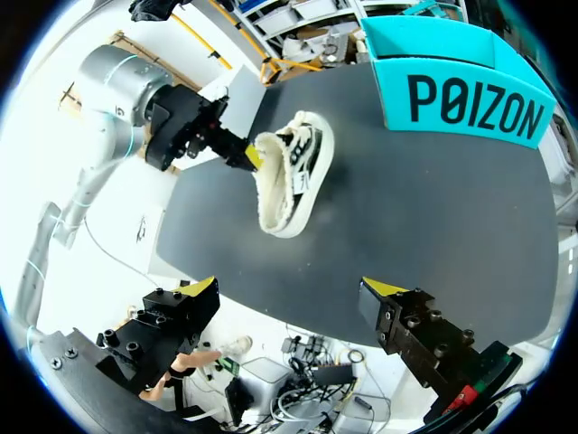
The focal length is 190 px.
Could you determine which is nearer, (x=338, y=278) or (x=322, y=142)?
(x=338, y=278)

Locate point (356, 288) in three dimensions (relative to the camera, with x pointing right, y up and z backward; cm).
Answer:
(9.7, -10.9, -25.6)

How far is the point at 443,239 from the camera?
0.210 metres

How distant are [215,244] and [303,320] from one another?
0.277m

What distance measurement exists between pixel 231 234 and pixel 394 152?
37.5 centimetres

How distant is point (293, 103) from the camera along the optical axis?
47.3 cm

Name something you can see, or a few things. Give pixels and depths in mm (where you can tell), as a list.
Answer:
- shoebox (470, 89)
- shoe (294, 171): 294 mm

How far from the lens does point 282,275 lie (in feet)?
1.062

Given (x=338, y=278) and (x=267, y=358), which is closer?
(x=338, y=278)

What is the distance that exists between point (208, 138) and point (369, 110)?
1.075ft

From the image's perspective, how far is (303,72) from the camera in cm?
180.8

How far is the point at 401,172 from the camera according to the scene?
0.274 metres

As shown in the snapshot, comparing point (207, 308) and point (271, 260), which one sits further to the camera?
point (271, 260)

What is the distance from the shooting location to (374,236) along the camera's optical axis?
0.879 feet

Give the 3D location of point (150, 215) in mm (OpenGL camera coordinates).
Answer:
(-1056, -7, -1162)

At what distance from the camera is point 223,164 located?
1.746ft

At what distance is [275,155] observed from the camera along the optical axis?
1.008 ft

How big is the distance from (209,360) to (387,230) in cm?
136.0
